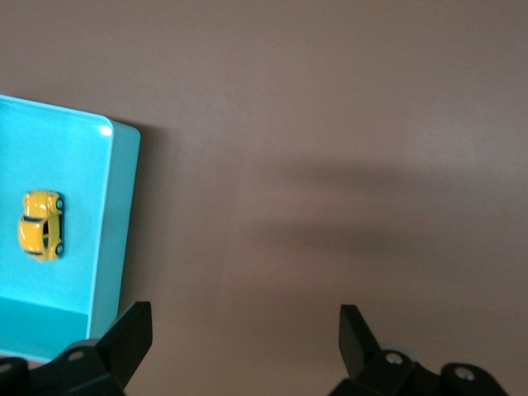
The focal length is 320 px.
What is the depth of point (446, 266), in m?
0.470
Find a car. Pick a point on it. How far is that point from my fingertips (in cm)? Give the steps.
Where the fingertips would meet: pixel (246, 322), depth ~ 16.4 cm
Car: pixel (40, 224), depth ~ 44.6 cm
Forward = object depth - fingertip depth = 44.6 - 16.4 = 28.2 cm
Right of the fingertips ~ -30.7 cm
Down from the fingertips ~ -3.0 cm
Distance = sqrt(forward**2 + right**2 + down**2) = sqrt(28.2**2 + (-30.7)**2 + (-3.0)**2) = 41.8 cm
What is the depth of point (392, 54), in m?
0.427
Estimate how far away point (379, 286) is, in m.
0.478
